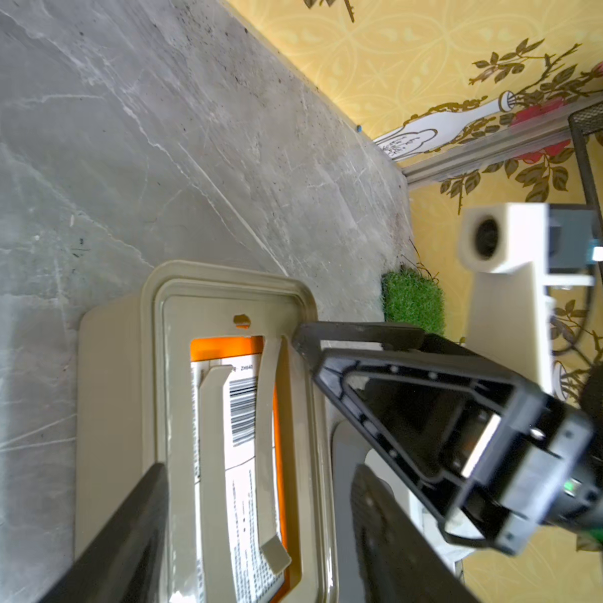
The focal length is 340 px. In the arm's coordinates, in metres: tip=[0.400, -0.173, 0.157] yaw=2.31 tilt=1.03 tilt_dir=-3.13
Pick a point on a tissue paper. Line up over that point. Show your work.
Tissue paper: at (241, 418)
Going straight down, the gripper lands at: (127, 448)
Error right in the image: about 0.061 m
Error up in the image: about 0.007 m
Image right, in the arm's axes = (cos(yaw), sin(yaw)) = (cos(2.31), sin(2.31)) = (-0.674, 0.739)
Image up, in the arm's axes = (-sin(yaw), cos(yaw)) = (-0.739, -0.674)
Move = error right * image right + error up * image up = 0.061 * (-0.674, 0.739) + 0.007 * (-0.739, -0.674) = (-0.046, 0.040) m
Target = tip + move = (0.400, -0.173) + (-0.046, 0.040) = (0.354, -0.133) m
Distance to move = sqrt((-0.046)^2 + 0.040^2) = 0.061 m
Lined up before moving (within 0.02 m)? 0.061 >= 0.02, so no
